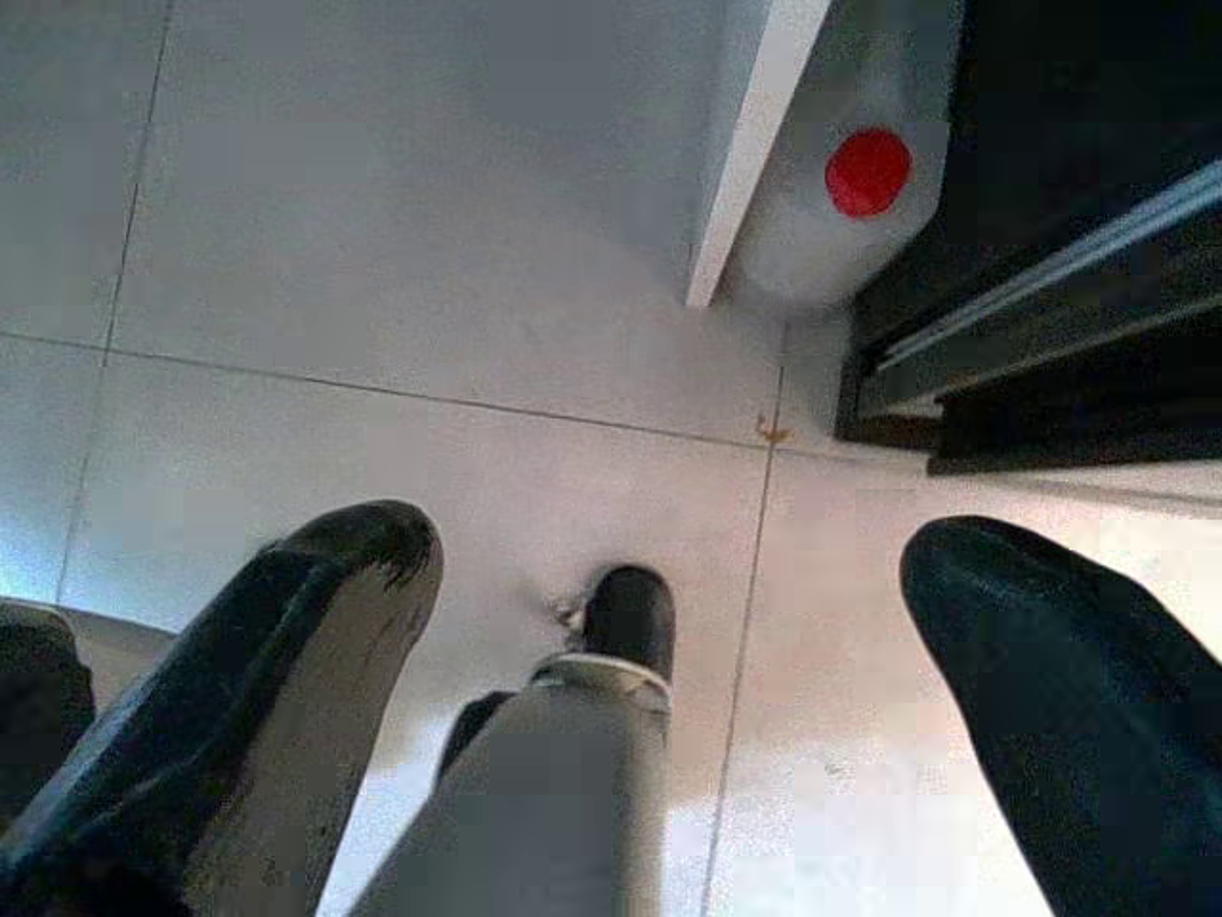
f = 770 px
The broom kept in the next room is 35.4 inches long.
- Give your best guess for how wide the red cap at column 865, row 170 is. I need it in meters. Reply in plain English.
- roughly 0.042 meters
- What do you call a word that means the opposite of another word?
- An antonym
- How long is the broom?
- 35.4 inches
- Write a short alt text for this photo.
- A view down past dark gripper fingers to a pale tiled floor, with a plastic container beside a dark piece of furniture.
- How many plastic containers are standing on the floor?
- There is one plastic container.
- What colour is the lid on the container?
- Red
